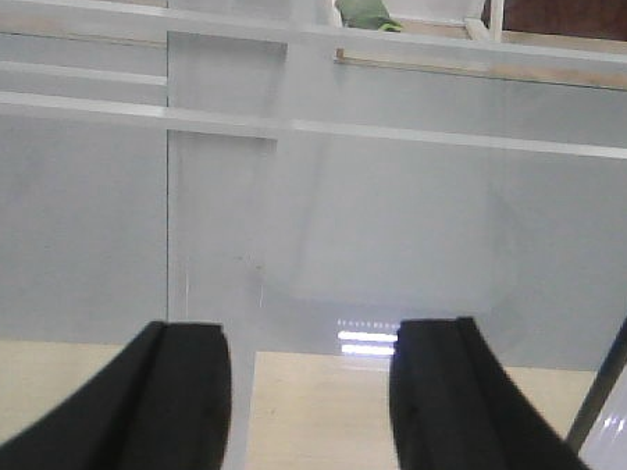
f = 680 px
Q1. I'd like to know the distance between the surface at (554,346) and the surface at (616,362). [cm]
A1. 5.7 cm.

Q2. Estimate the true distance between the surface at (326,28) and the surface at (442,328). [cm]
A2. 32.3 cm.

Q3. does the surface at (326,28) sit further than 20 cm away from the lens
A3. Yep.

Q4. What's the camera depth reading for the surface at (554,346), in cm?
A4. 57.0 cm.

Q5. Distance of the surface at (260,130) relative to the surface at (242,301), in cm?
A5. 15.5 cm.

Q6. please estimate depth for the surface at (260,130)
[cm]
A6. 44.7 cm.

Q7. Depth ordering question: the surface at (442,328) in front of the surface at (616,362) relative to the camera?
A7. Yep.

